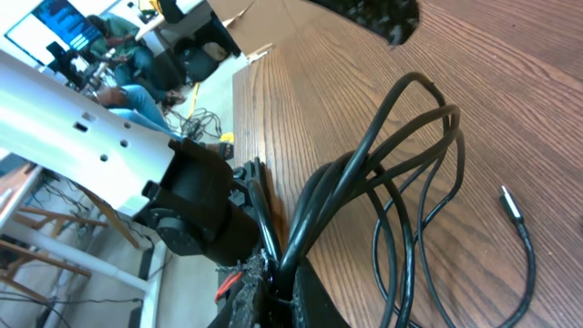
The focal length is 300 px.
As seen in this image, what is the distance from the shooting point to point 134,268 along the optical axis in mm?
1926

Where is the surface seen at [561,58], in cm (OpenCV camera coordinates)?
(29.8, -11.3, 32.0)

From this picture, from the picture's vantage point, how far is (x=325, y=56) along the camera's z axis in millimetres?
592

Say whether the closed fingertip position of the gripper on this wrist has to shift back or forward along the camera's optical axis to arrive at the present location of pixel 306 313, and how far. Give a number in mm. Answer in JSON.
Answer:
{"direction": "back", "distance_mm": 35}

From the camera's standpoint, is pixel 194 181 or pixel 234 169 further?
pixel 234 169

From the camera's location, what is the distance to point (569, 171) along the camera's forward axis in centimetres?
25.0

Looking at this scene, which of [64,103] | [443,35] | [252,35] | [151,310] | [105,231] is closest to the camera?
[64,103]

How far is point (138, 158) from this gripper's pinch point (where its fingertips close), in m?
0.183

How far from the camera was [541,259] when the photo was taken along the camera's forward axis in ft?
0.735

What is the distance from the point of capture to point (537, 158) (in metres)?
0.269

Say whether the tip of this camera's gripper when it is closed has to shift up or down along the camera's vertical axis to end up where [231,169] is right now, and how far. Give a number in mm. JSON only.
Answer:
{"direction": "up", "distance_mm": 28}

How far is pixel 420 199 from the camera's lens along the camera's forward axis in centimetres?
30.1

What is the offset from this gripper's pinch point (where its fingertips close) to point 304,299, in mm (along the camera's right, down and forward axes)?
(4, -4, -29)

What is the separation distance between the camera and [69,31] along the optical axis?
242.9cm

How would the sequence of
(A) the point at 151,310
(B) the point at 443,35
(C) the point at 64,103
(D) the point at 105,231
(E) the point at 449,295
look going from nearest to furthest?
1. (C) the point at 64,103
2. (E) the point at 449,295
3. (B) the point at 443,35
4. (A) the point at 151,310
5. (D) the point at 105,231

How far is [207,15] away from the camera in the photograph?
3393 millimetres

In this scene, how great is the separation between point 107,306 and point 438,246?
214.5cm

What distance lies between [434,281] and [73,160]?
0.305 meters

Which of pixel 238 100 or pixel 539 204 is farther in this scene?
pixel 238 100

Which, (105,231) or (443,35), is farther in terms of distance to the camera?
(105,231)

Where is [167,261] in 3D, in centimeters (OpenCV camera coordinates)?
(-76.7, 62.5, 184.7)

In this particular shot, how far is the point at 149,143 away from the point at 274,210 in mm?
203

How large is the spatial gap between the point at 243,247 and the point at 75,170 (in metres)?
0.169

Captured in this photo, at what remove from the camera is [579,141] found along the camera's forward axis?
0.853 feet

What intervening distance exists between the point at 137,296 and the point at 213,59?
8.947 ft

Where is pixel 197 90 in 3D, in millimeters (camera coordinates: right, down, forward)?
(-1083, -845, 3471)

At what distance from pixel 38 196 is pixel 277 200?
11.270ft
